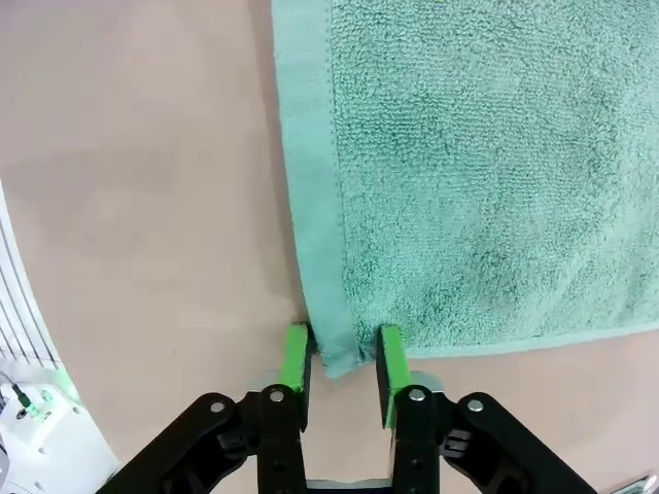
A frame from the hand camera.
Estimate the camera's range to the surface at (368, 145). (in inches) 4.7 in.
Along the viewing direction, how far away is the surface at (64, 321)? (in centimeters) 15.7 cm.
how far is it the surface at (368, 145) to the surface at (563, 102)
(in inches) 3.0 in.
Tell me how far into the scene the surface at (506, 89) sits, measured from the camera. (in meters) 0.110 m.
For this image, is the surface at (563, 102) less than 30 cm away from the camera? Yes.
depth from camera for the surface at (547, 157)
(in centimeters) 11.9 cm.
